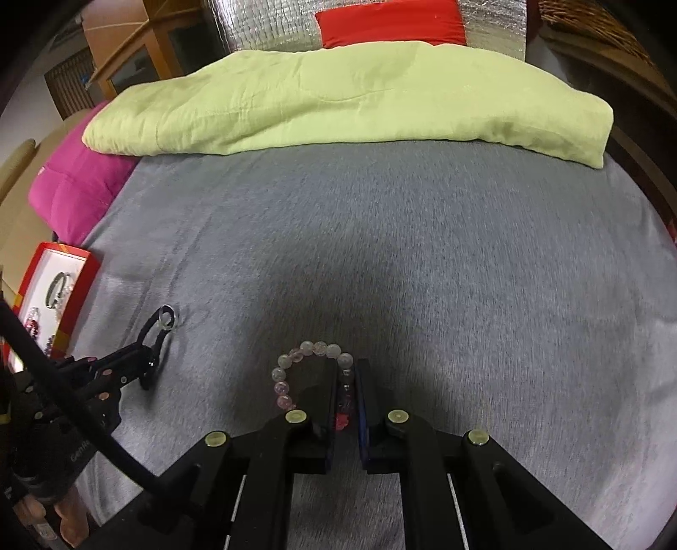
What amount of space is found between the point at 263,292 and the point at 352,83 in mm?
266

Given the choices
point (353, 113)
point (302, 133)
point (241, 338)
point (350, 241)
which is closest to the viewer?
point (241, 338)

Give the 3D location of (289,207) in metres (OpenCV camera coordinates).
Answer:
(-0.045, -0.077, 0.209)

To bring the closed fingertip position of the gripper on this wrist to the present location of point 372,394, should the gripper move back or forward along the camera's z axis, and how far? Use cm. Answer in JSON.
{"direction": "back", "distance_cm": 4.3}

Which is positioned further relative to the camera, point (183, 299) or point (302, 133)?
point (302, 133)

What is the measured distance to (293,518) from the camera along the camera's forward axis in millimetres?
96

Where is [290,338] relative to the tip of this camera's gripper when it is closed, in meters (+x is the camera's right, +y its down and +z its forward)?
(-0.031, -0.013, 0.018)

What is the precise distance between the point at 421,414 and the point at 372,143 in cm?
26.2

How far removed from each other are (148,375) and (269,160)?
25.3 centimetres

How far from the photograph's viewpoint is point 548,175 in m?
0.19

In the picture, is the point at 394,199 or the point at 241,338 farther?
the point at 394,199

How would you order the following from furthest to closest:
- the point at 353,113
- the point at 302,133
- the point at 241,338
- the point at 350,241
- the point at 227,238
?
the point at 302,133 → the point at 353,113 → the point at 227,238 → the point at 350,241 → the point at 241,338

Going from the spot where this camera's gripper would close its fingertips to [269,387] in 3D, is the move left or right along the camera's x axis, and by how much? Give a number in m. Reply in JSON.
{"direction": "left", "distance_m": 0.042}

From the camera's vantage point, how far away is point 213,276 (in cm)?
18.5

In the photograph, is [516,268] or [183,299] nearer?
[516,268]

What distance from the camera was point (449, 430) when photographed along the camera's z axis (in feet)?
0.36

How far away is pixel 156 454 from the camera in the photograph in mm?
120

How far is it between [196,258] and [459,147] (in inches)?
11.14

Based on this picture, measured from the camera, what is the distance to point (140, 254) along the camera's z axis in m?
0.23

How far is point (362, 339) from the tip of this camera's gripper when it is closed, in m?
0.02

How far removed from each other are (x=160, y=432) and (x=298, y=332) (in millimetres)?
124

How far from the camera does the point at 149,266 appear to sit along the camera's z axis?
215mm

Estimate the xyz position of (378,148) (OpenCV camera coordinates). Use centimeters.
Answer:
(3.7, -15.6, 23.8)

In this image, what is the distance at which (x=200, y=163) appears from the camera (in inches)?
12.15

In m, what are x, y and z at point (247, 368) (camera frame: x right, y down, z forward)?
(-0.056, 0.041, 0.142)

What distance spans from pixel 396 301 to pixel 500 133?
0.24 m

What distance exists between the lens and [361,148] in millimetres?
244
